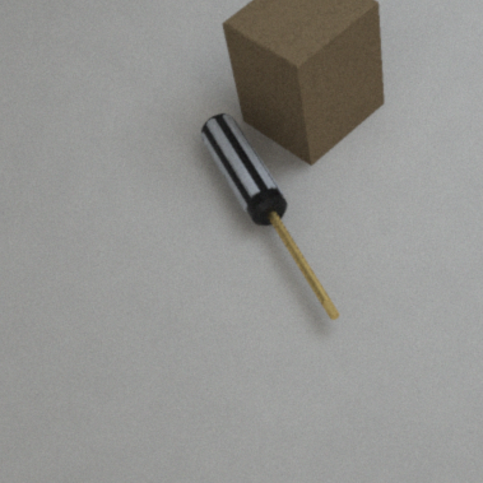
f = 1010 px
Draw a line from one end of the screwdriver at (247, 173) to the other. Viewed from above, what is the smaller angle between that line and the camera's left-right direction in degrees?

66°

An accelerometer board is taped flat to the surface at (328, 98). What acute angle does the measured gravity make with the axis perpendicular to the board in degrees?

90°

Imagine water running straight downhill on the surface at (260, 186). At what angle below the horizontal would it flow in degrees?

6°

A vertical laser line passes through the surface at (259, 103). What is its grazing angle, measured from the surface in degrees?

0°

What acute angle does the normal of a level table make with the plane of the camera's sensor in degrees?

52°

